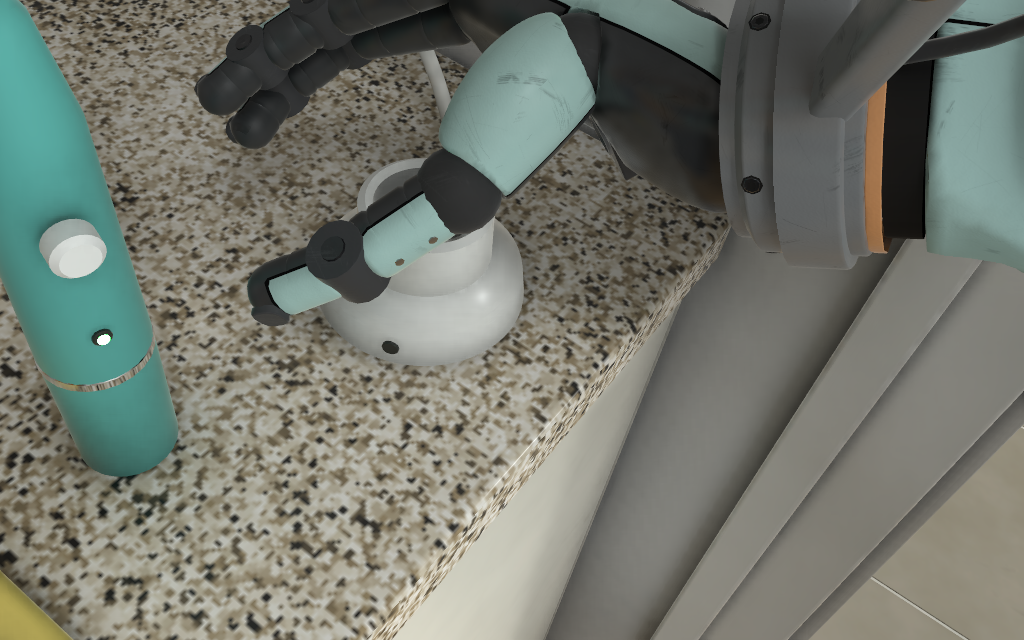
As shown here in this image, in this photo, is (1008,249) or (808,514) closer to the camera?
(1008,249)

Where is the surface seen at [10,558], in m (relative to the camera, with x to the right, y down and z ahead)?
(-0.139, 0.066, 0.254)

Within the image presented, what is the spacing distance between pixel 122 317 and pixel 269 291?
0.174ft

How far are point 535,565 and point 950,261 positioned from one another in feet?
0.886

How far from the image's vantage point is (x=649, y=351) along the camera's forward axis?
43.1cm

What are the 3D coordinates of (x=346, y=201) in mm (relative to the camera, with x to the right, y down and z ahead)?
(-65, -47, 359)

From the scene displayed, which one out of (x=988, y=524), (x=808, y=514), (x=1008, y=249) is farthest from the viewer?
(x=988, y=524)

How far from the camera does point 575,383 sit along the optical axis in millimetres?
316

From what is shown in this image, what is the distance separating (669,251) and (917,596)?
3.517ft

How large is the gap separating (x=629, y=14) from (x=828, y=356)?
254 mm

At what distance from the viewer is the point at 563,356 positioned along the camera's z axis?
0.323 meters

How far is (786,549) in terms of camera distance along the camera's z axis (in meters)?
0.484

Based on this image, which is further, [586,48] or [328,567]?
[328,567]

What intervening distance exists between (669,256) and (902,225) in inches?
7.30

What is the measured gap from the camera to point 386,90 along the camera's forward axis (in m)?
0.407

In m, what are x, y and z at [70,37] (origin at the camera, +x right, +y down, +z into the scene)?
(-0.195, -0.125, 0.404)

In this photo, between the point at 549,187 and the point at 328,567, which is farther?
the point at 549,187

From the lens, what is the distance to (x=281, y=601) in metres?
0.255

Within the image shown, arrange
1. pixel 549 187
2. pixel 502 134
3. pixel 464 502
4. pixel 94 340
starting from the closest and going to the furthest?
1. pixel 502 134
2. pixel 94 340
3. pixel 464 502
4. pixel 549 187

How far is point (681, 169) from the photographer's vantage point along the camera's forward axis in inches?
7.56

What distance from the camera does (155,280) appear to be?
1.058 feet

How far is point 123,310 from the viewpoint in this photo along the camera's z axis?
0.228 meters

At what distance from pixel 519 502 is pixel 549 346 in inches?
3.03
